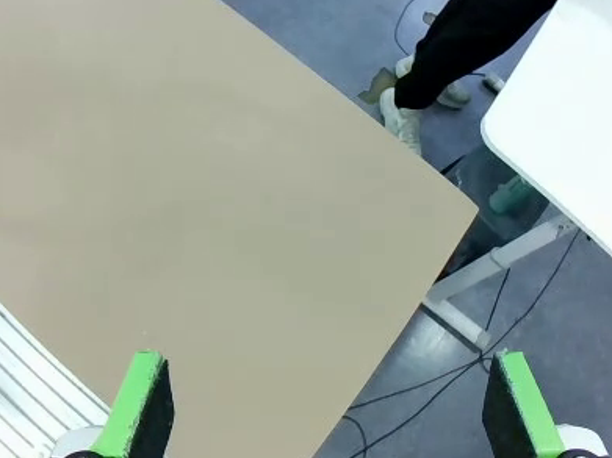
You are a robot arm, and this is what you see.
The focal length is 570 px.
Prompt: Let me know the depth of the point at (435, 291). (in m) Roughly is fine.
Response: 1.7

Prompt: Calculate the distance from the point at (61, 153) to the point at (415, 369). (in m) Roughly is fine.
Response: 1.3

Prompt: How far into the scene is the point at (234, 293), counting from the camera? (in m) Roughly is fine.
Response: 0.8

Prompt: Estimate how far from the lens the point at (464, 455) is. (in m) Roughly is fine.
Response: 1.7

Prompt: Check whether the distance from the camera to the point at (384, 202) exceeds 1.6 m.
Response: No

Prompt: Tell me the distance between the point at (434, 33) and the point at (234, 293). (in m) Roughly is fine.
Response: 1.2

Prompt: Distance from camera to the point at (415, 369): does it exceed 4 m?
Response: No

